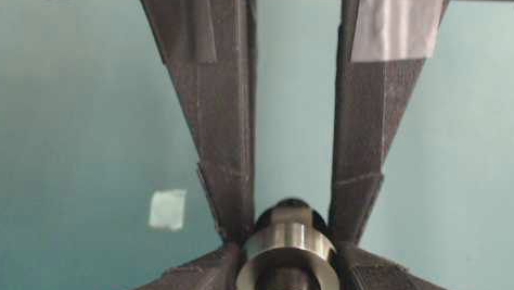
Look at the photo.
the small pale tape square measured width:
1.0 cm
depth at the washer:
15.1 cm
